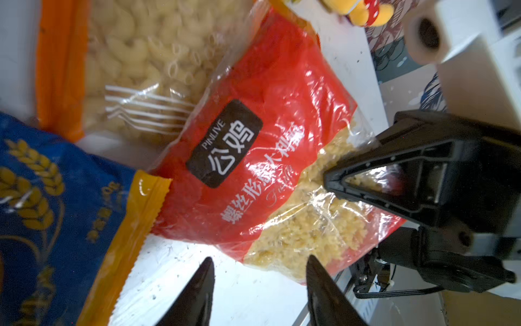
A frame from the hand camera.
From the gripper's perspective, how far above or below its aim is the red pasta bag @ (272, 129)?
I'd say 2.1 in up.

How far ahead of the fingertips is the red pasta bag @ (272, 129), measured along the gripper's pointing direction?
1.8 in more.

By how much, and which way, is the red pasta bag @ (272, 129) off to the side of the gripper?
Approximately 0.4 in to the right.

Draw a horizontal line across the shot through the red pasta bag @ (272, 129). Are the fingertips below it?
Yes.

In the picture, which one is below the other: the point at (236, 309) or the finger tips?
In the picture, the point at (236, 309) is below the finger tips.

